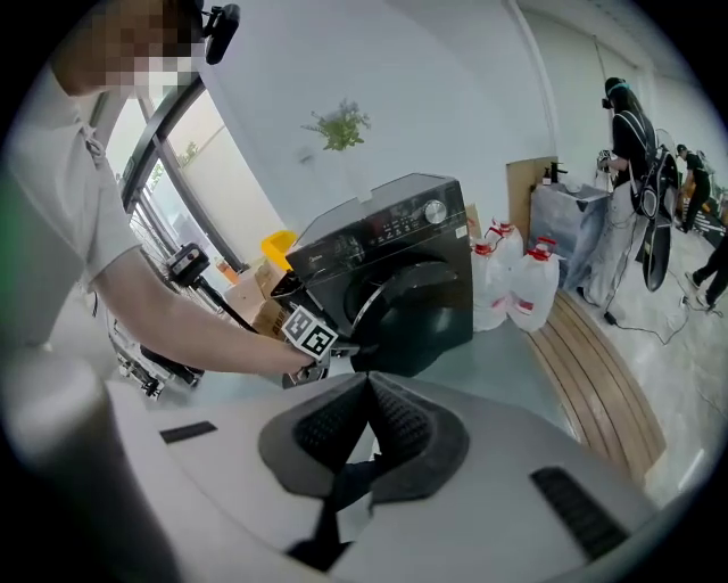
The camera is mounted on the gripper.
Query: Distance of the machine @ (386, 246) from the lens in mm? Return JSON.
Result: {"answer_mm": 498}
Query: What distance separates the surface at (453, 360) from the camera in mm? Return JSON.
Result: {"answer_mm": 848}
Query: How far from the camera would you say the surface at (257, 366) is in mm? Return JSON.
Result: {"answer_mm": 286}
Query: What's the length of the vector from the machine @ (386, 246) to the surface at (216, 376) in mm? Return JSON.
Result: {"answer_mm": 2556}
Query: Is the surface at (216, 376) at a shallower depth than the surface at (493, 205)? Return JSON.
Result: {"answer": false}
